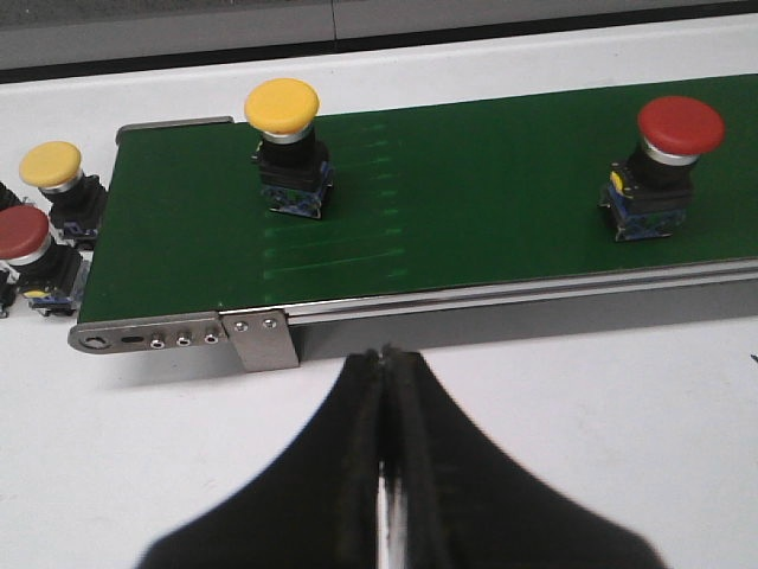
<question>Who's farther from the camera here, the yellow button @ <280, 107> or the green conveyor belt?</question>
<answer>The green conveyor belt</answer>
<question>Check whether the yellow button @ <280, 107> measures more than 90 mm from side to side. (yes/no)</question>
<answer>No</answer>
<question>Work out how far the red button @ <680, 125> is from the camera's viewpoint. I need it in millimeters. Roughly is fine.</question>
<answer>Around 287 mm</answer>
